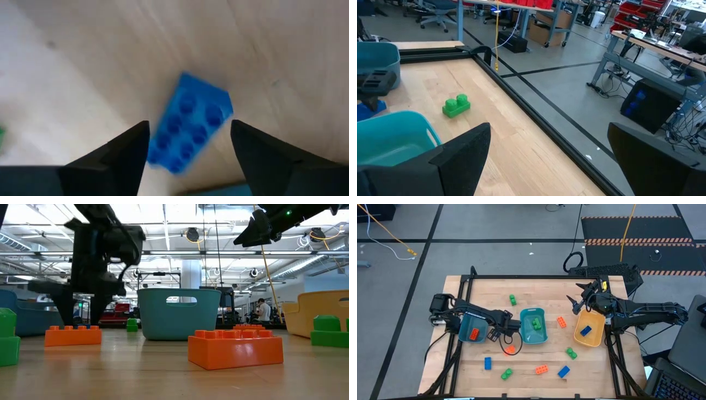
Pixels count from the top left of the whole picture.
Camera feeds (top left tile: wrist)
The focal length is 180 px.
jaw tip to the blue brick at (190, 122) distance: 16 millimeters
